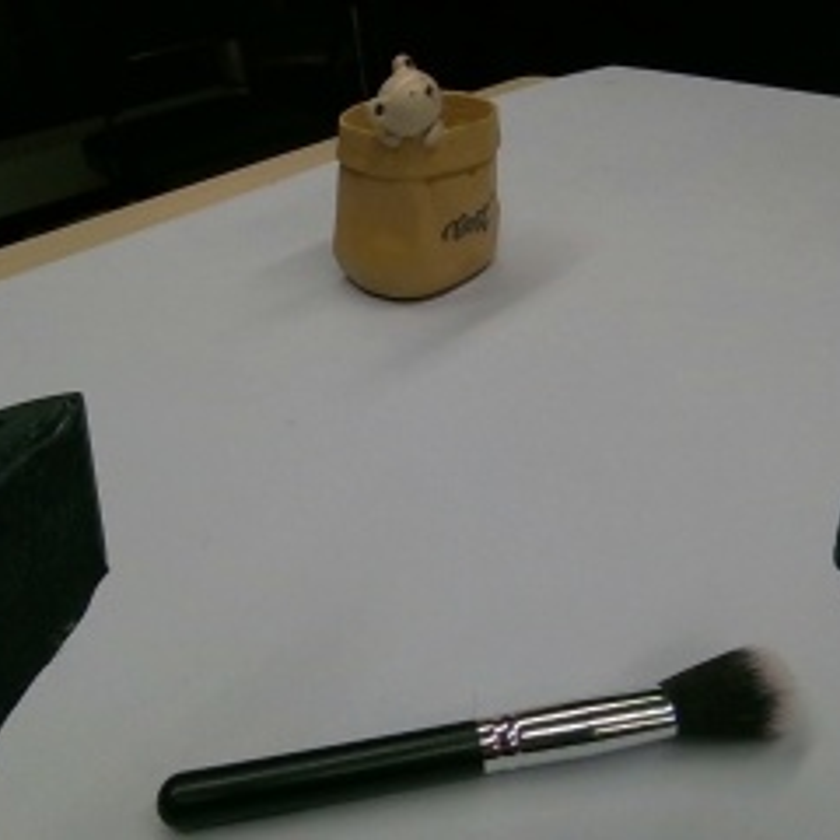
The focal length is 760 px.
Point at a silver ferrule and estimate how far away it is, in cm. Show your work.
Location: (558, 733)
Edge pixels: (484, 746), (673, 711)
Size in the image = √((673 − 484)² + (746 − 711)²) = 192 px
Actual size ≈ 4.6 cm
Distance = focal length × actual size ÷ size in the image = 760 × 4.6 ÷ 192 = 18.2 cm
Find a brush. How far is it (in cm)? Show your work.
Location: (719, 705)
Edge pixels: (162, 787), (781, 689)
Size in the image = √((781 − 162)² + (787 − 689)²) = 627 px
Actual size ≈ 15.1 cm
Distance = focal length × actual size ÷ size in the image = 760 × 15.1 ÷ 627 = 18.3 cm
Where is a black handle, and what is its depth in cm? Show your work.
Location: (222, 796)
Edge pixels: (158, 806), (479, 749)
Size in the image = √((479 − 158)² + (806 − 749)²) = 326 px
Actual size ≈ 7.3 cm
Distance = focal length × actual size ÷ size in the image = 760 × 7.3 ÷ 326 = 17.0 cm
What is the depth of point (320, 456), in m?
0.275
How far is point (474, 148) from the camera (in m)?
0.340
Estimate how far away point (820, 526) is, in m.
0.235
